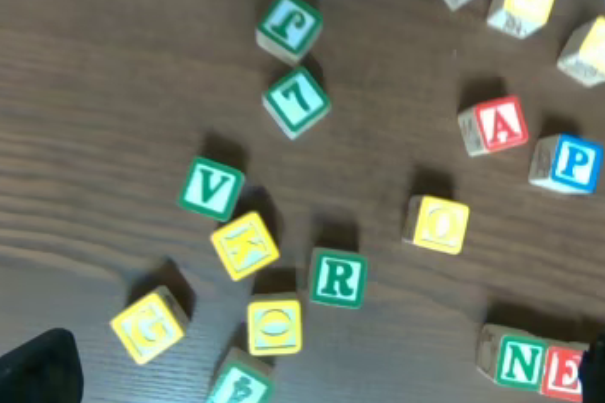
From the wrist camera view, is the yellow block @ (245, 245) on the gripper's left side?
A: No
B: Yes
B
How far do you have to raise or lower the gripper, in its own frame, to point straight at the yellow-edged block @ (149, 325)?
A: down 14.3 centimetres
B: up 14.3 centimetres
A
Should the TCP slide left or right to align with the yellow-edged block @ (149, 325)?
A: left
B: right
A
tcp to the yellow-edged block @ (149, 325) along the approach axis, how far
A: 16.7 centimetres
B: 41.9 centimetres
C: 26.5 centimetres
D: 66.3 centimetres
A
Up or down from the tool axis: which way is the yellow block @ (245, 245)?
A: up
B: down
B
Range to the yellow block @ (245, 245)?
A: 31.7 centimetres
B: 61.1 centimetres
A
